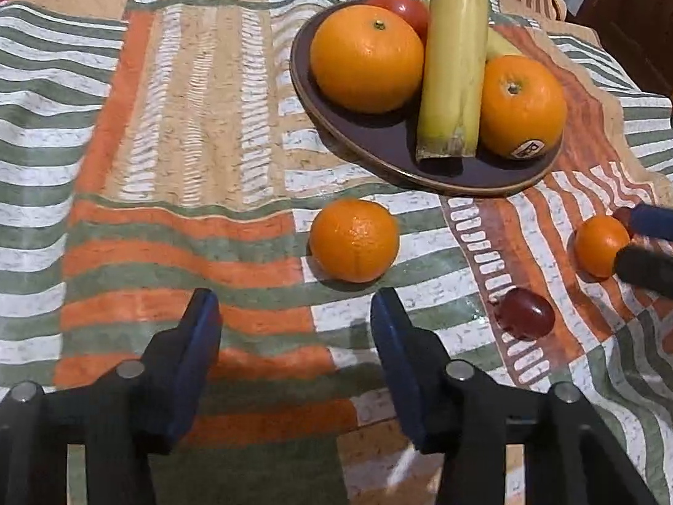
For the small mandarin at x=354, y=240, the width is 36 mm.
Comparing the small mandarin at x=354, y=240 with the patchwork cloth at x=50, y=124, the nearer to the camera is the small mandarin.
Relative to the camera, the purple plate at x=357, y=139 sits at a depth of 192 mm.
